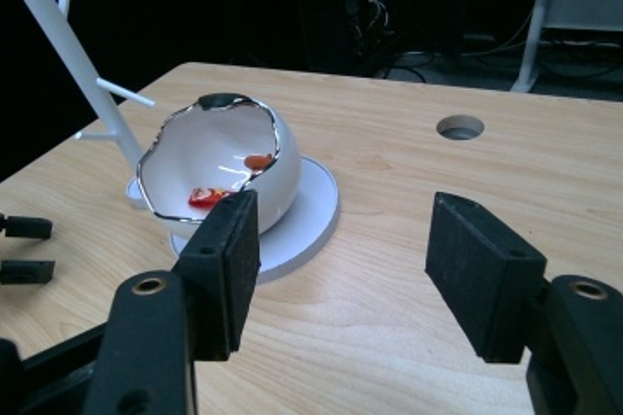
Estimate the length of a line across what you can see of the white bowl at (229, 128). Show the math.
Physical size ≈ 13.9 cm
Edge pixels: (136, 170), (300, 158)
Apparent size = √((300 − 136)² + (170 − 158)²) = 164 px
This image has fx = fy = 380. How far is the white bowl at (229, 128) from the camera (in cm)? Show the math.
Distance = focal length × physical size ÷ apparent size = 380 × 13.9 ÷ 164 = 32.2 cm
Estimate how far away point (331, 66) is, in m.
1.606
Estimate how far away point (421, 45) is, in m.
1.963
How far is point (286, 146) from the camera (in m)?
0.292
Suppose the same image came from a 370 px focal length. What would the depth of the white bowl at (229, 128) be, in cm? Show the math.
Distance = focal length × physical size ÷ apparent size = 370 × 13.9 ÷ 164 = 31.4 cm
